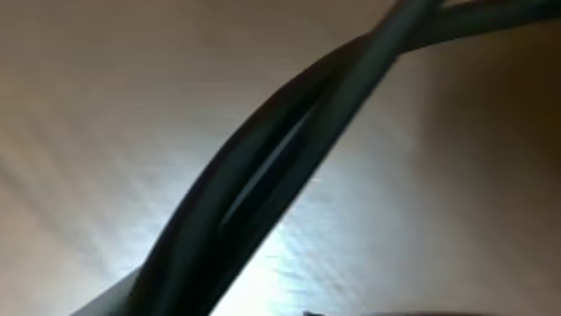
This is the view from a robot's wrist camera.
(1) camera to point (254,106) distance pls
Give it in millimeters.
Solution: 164 millimeters.
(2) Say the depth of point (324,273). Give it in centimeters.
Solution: 16.3 centimeters.
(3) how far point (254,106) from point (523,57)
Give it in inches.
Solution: 2.6 inches.
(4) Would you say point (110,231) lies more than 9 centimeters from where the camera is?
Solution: Yep.
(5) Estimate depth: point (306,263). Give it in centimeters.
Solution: 16.5 centimeters.
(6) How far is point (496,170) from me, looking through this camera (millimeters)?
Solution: 146 millimeters.
